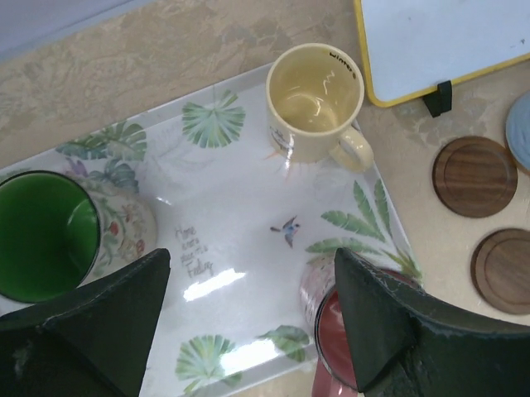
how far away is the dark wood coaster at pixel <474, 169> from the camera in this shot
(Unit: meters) It's roughly 0.345 meters from the lens.
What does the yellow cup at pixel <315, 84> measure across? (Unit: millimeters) 77 millimeters, roughly.
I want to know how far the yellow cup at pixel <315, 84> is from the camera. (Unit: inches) Around 12.1 inches.
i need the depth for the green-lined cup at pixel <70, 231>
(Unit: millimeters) I'd estimate 334 millimeters.
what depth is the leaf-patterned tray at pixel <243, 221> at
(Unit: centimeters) Approximately 34.7 centimeters.
